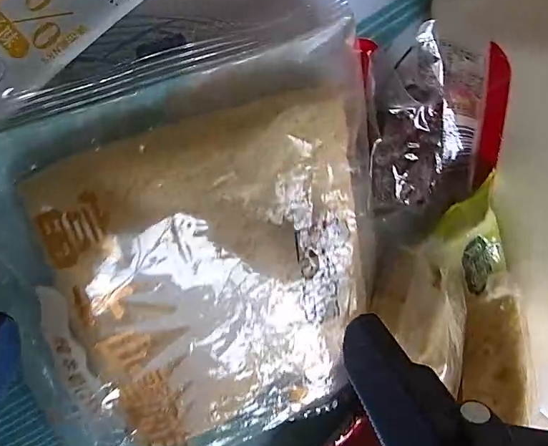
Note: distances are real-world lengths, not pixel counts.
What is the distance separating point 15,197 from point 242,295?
7.2 centimetres

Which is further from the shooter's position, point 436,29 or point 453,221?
point 453,221

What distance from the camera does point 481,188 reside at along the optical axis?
0.180m

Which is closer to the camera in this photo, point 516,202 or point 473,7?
point 473,7

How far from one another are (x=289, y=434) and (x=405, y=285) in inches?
4.08

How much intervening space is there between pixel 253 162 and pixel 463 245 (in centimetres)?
11.2

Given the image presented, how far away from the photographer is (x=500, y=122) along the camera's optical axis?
0.153 m

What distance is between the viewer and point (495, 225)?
0.616 ft

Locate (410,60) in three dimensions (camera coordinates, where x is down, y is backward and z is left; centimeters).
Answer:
(-6.2, -16.0, -5.6)

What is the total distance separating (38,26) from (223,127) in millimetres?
57

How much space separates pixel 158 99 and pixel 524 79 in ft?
0.391

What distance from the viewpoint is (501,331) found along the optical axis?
183 millimetres

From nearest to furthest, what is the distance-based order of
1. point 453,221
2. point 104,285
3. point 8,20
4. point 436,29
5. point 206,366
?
point 8,20 → point 104,285 → point 206,366 → point 436,29 → point 453,221

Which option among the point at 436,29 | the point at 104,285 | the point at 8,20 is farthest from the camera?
the point at 436,29

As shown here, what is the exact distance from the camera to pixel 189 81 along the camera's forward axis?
0.117m

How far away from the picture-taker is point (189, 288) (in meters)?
0.121

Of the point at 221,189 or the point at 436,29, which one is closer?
the point at 221,189

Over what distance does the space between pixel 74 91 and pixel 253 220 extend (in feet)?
0.205

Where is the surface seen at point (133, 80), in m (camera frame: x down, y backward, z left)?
(-0.040, -0.114, 0.038)

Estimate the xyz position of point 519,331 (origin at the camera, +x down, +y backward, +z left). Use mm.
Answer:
(52, -186, -122)

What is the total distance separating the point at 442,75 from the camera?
16.1 cm

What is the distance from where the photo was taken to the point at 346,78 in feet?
0.449

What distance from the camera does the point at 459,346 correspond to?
0.169 meters
